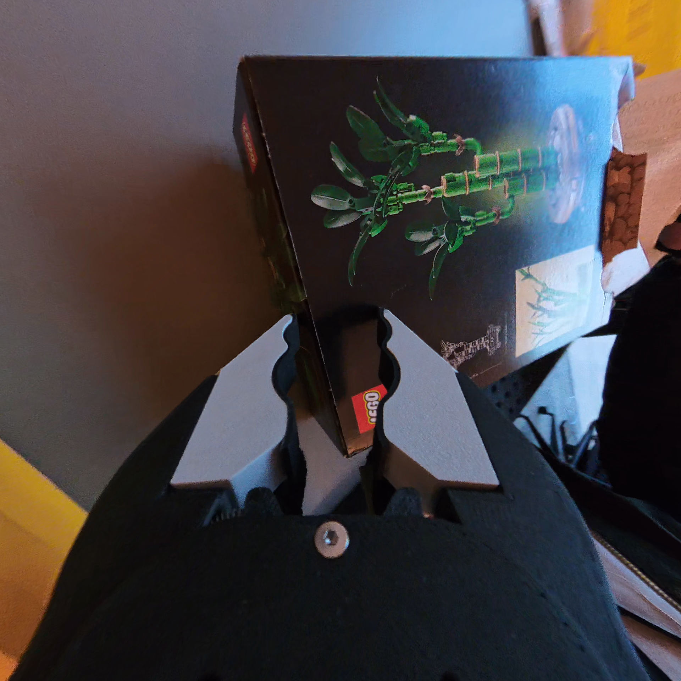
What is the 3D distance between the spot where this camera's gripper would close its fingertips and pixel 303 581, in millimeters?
120

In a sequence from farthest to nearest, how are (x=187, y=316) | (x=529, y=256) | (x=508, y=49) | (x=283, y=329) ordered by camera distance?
(x=508, y=49)
(x=529, y=256)
(x=187, y=316)
(x=283, y=329)

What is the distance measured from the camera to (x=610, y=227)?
0.22 m

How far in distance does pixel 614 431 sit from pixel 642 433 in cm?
3.7

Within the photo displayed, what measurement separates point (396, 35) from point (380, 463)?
33.1cm

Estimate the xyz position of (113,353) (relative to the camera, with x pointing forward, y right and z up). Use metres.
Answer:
(0.148, -0.118, -0.007)

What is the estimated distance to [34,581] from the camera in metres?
0.12

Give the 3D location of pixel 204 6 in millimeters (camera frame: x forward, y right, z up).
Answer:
(161, -77, 188)

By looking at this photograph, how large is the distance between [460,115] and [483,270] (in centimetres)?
8.2

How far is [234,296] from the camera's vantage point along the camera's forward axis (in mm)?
180

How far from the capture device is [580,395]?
250.9 cm

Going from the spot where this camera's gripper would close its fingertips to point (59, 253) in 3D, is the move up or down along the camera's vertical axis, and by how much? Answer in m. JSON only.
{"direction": "up", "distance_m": 0.027}

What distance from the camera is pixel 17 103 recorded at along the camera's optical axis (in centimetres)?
12.5

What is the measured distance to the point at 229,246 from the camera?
0.580 feet

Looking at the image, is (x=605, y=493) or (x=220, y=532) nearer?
(x=220, y=532)

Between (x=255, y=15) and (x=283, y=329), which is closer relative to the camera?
(x=283, y=329)

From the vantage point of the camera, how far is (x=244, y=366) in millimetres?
97

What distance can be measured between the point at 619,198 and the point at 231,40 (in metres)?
0.29

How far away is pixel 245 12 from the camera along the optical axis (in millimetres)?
173

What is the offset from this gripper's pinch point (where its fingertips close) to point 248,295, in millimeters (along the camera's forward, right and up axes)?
(32, -59, 15)

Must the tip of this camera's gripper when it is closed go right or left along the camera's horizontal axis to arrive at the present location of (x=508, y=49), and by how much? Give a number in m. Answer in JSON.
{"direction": "right", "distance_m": 0.194}

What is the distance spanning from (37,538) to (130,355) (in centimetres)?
8.5

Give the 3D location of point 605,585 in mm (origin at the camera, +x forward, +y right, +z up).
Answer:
(48, 45, -41)

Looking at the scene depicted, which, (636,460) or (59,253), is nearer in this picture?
(59,253)

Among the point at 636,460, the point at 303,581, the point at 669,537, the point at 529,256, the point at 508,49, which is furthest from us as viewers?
the point at 636,460

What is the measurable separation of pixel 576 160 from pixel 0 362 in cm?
34.3

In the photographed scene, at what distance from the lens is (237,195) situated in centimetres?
17.7
